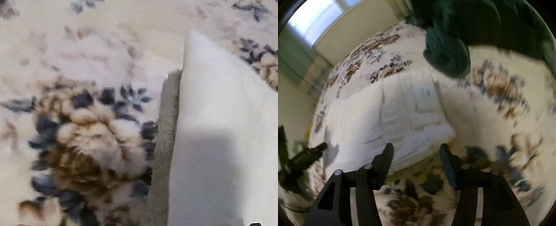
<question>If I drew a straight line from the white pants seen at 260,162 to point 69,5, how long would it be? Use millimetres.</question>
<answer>Approximately 377 mm</answer>
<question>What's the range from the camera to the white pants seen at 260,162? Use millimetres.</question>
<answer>Approximately 141 mm</answer>
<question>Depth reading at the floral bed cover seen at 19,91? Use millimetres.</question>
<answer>Approximately 272 mm</answer>
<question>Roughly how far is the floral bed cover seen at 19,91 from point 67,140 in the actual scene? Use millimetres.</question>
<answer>Approximately 96 mm</answer>
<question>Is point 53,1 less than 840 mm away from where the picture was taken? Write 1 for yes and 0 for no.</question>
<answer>1</answer>
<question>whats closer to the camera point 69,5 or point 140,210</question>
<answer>Point 140,210</answer>
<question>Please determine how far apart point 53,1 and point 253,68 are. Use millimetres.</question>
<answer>Approximately 348 mm</answer>
